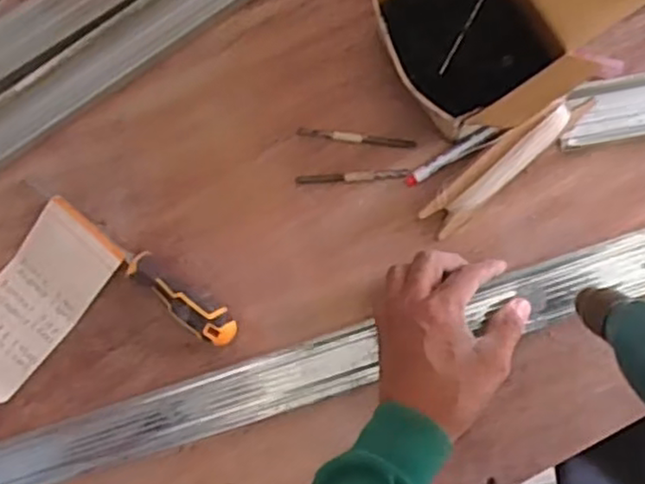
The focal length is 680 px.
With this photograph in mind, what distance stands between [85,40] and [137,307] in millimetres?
240

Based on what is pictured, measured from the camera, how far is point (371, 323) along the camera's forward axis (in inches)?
22.04

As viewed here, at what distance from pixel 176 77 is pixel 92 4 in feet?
0.333

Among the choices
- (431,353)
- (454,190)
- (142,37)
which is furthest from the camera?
(142,37)

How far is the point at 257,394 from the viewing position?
0.581m

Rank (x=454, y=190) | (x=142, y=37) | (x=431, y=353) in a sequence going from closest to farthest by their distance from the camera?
(x=431, y=353) < (x=454, y=190) < (x=142, y=37)

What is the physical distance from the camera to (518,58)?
514mm

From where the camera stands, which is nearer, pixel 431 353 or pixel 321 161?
pixel 431 353

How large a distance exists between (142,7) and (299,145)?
18.5 cm

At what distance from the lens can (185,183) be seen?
59.6cm

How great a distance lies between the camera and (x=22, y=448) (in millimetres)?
609

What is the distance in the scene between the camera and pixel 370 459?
43.8 cm

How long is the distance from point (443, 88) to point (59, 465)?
1.543ft

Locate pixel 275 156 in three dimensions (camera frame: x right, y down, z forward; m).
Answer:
(-0.040, -0.074, 0.583)

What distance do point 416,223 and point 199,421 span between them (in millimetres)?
250

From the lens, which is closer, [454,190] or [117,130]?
[454,190]

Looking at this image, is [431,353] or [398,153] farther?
[398,153]

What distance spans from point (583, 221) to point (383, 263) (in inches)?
6.59

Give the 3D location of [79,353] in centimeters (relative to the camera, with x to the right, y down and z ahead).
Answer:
(-21.4, 9.9, 59.9)

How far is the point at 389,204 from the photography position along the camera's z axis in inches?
22.42

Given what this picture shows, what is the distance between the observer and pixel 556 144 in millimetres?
557

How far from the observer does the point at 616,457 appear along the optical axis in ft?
1.886

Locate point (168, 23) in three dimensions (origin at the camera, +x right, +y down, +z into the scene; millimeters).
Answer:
(-135, -190, 592)
